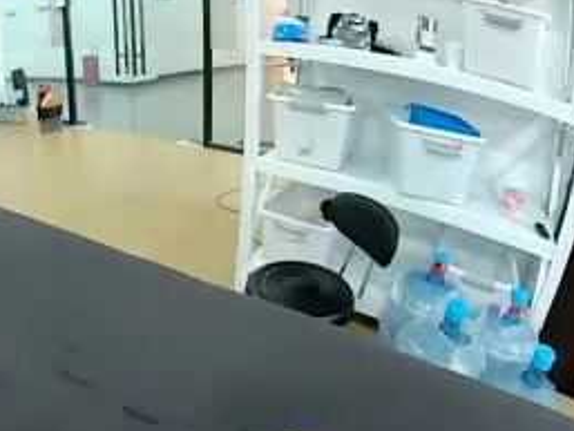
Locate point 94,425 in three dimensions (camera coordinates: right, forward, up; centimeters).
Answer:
(-14.5, 32.2, -16.6)

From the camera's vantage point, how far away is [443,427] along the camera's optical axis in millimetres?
384

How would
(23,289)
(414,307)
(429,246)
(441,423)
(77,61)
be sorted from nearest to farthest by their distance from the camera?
(441,423) < (23,289) < (414,307) < (429,246) < (77,61)

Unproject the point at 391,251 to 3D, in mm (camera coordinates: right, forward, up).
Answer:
(275, 1205, -83)

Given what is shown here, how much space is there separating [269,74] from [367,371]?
3.221 m

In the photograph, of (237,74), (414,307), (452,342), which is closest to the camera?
(452,342)

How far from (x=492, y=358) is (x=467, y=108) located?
94.0 centimetres

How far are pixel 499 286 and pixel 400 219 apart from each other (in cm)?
48.6

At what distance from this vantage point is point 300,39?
58.03 inches

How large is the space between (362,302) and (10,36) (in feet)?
14.652

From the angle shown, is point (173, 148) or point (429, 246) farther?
point (173, 148)

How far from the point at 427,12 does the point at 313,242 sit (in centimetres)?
101.1

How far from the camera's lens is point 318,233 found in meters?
1.654

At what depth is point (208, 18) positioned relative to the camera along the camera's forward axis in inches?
133.06

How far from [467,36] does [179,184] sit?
2.137 m

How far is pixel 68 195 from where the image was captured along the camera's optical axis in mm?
2642

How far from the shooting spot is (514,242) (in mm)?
1379

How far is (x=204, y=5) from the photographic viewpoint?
333.6 cm

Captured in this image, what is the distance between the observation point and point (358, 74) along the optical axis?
5.988ft

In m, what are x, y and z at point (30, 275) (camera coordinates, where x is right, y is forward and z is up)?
(-0.306, 0.503, -0.069)

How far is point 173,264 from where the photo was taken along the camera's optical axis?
2059 mm

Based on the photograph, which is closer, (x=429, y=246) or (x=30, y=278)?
(x=30, y=278)

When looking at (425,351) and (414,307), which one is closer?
(425,351)
